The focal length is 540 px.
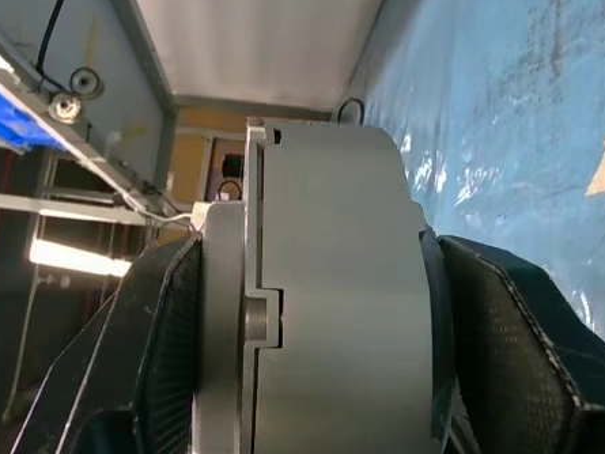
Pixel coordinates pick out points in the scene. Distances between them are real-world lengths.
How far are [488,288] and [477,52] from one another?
1.180ft

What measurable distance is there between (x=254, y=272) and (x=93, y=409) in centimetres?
3.0

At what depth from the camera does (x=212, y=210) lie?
0.096 metres

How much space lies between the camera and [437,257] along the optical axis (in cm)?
9.5

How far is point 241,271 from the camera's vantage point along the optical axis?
8.8 centimetres

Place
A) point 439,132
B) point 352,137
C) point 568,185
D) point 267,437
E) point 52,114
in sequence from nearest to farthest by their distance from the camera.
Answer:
1. point 267,437
2. point 352,137
3. point 568,185
4. point 439,132
5. point 52,114

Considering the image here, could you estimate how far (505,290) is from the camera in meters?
0.078

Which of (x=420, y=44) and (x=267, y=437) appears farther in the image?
(x=420, y=44)

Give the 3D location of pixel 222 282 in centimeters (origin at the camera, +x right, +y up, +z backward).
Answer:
(-1.3, -0.9, -8.8)

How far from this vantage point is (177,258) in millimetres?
85

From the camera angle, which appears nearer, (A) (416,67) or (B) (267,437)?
(B) (267,437)

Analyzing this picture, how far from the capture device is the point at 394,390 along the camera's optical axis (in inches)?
3.06

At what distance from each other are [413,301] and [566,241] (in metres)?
0.194

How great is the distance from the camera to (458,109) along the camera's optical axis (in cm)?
42.6

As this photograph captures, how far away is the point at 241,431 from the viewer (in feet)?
0.249

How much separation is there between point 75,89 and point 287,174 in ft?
1.755

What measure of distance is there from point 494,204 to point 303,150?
0.262 metres

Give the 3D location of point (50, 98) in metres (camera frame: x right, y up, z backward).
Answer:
(-0.258, 0.132, -0.526)

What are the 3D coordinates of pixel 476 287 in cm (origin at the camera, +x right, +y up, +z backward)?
(2.7, -0.9, -8.6)

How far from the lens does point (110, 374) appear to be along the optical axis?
0.207ft

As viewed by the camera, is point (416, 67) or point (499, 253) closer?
point (499, 253)

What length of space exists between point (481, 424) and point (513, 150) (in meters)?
0.262

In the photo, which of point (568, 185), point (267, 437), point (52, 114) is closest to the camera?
point (267, 437)
